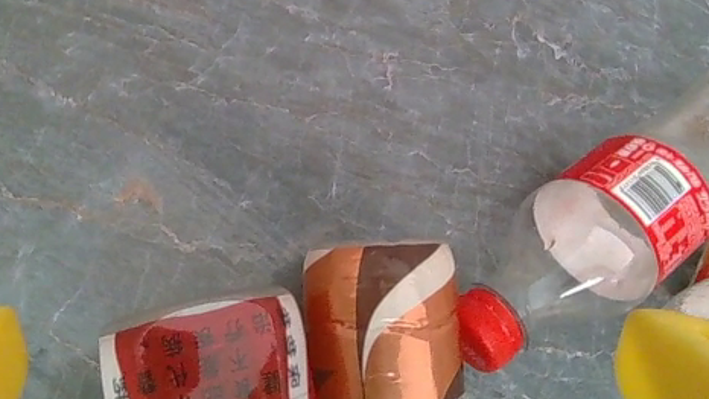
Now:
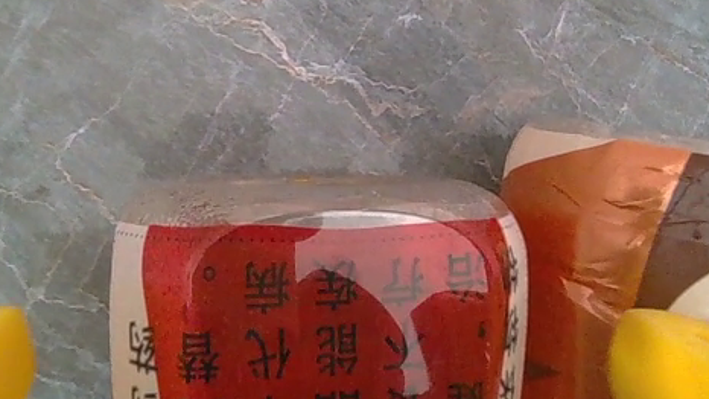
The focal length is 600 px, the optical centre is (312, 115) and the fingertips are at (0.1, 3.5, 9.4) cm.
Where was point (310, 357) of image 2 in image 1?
[196, 373]
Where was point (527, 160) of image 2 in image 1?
[308, 268]
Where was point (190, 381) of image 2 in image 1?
[144, 395]
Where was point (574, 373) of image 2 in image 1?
[342, 369]
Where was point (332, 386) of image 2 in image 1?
[208, 384]
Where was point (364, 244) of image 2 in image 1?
[212, 318]
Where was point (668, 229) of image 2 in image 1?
[361, 284]
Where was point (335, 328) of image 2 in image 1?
[206, 358]
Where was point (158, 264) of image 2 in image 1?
[122, 348]
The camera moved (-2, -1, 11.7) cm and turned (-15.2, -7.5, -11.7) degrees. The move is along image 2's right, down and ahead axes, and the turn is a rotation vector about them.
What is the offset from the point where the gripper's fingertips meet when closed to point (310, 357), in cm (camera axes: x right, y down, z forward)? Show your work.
Same point in image 1: (196, 373)
Lens distortion: small
Without the rotation = (196, 373) rotated by (15.2, 7.5, 11.7) degrees = (251, 180)
Disparity in y = 180 - 357 = -177 px
Pixels from centre = 180 - 115 = 65 px
Depth = (focal length * move down - pixels from centre * move ahead) / disparity = (600 * (-1) - 65 * 11.7) / (-177) = (-600 - 760.5) / (-177) = -1360.5 / (-177) = 7.7 cm
Right of the camera = (x - centre x) * depth / focal length = (310 - 312) * 7.7 / 600 = 0.0 cm
Down from the camera = (y - centre y) * depth / focal length = (357 - 115) * 7.7 / 600 = 3.1 cm
Offset = (right, down, depth) - fingertips = (0.0, 3.1, 7.7) - (0.1, 3.5, 9.4) = (-0.1, -0.4, -1.7) cm
Between the fingers? maybe
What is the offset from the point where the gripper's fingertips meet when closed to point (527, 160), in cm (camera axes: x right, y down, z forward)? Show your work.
Same point in image 1: (308, 268)
Lens distortion: small
Without the rotation = (308, 268) rotated by (15.2, 7.5, 11.7) degrees = (372, 111)
Disparity in x = 372 - 527 = -155 px
Pixels from centre = 372 - 312 = 60 px
Depth = (focal length * move right - pixels from centre * move ahead) / disparity = (600 * (-2) - 60 * 11.7) / (-155) = (-1200 - 702) / (-155) = -1902 / (-155) = 12.3 cm
Right of the camera = (x - centre x) * depth / focal length = (527 - 312) * 12.3 / 600 = 4.4 cm
Down from the camera = (y - centre y) * depth / focal length = (160 - 115) * 12.3 / 600 = 0.9 cm
Offset = (right, down, depth) - fingertips = (4.4, 0.9, 12.3) - (0.1, 3.5, 9.4) = (4.3, -2.6, 2.9) cm
Between the fingers? no
